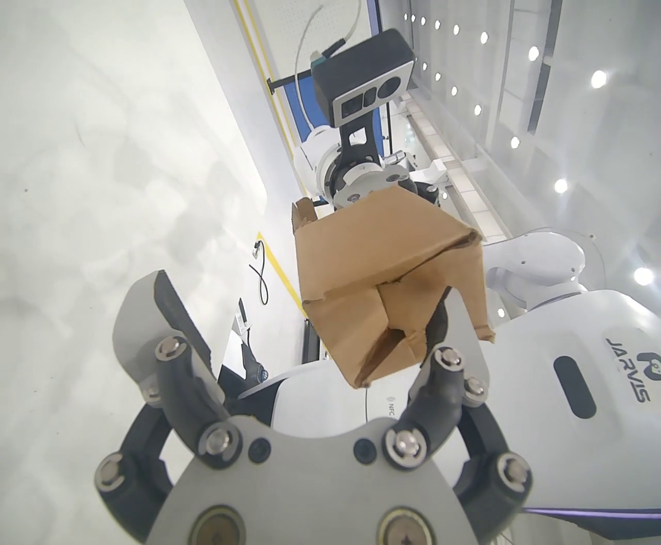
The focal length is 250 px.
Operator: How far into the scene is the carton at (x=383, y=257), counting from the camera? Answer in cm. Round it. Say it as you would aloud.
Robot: eleven centimetres
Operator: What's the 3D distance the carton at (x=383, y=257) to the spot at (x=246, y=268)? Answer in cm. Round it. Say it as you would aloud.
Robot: forty-one centimetres
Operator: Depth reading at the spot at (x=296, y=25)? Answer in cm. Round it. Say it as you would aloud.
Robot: two hundred eight centimetres
